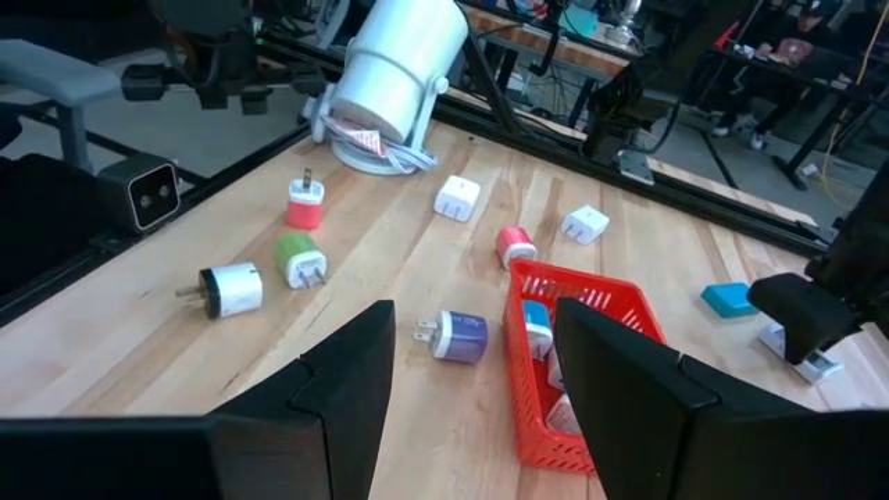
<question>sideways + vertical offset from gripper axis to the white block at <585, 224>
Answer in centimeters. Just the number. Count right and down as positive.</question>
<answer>14.8, 10.0</answer>
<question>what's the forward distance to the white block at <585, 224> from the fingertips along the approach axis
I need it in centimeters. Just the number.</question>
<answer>38.8</answer>
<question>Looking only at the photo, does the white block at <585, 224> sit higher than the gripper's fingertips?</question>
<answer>yes</answer>
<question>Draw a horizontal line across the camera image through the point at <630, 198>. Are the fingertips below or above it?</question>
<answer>below</answer>
